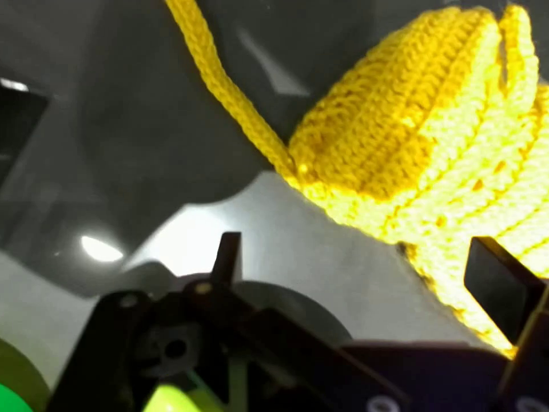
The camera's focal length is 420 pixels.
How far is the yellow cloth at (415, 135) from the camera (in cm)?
19.0
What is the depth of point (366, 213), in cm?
20.2
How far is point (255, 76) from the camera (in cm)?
22.0
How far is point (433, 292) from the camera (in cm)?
27.3
